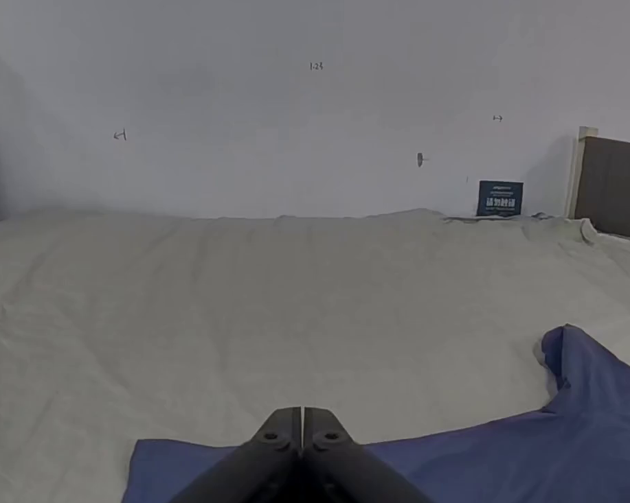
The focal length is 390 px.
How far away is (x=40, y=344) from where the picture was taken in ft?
1.498

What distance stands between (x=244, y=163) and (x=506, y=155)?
2.904 feet

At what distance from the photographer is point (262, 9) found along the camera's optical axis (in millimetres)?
1036

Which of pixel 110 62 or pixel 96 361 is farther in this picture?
pixel 110 62

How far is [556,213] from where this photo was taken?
1280mm

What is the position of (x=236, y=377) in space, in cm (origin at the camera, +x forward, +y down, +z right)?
(44.3, 15.1, -9.3)

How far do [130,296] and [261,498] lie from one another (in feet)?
2.054

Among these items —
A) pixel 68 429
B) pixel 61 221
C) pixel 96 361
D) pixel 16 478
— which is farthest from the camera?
pixel 61 221

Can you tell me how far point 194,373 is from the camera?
44.3cm

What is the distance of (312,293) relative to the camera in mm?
663

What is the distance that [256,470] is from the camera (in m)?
0.076

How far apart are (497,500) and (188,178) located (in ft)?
3.882

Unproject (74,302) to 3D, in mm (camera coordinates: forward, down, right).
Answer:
(578, 89, -409)

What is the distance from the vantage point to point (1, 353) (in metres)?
0.421

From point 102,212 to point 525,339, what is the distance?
1.262m

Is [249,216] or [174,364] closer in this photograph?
[174,364]

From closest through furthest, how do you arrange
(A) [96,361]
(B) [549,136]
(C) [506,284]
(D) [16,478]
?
(D) [16,478] < (A) [96,361] < (C) [506,284] < (B) [549,136]

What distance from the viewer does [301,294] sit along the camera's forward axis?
25.83 inches

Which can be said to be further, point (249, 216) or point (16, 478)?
point (249, 216)

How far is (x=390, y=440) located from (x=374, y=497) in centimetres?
33.2

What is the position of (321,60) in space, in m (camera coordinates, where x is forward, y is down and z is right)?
(1.098, -0.587, 0.022)

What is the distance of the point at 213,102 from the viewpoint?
1129 millimetres

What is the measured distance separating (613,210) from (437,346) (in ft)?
2.930
